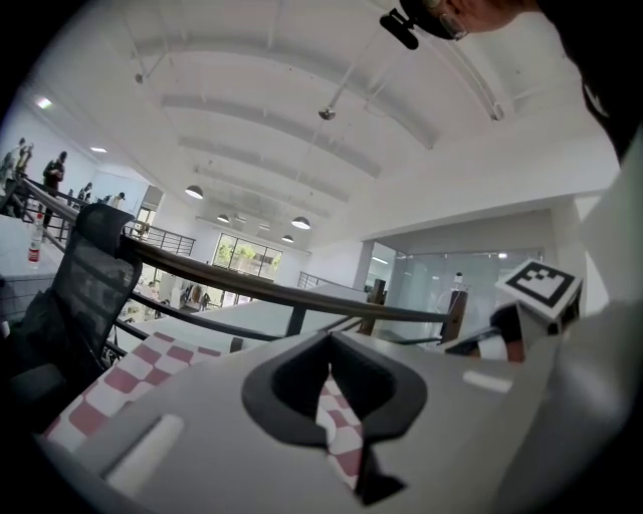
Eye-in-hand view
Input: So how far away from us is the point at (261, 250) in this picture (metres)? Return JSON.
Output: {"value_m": 5.05}
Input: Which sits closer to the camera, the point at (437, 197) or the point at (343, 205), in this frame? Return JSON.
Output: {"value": "point at (437, 197)"}
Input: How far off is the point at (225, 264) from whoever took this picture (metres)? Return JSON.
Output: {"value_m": 4.60}
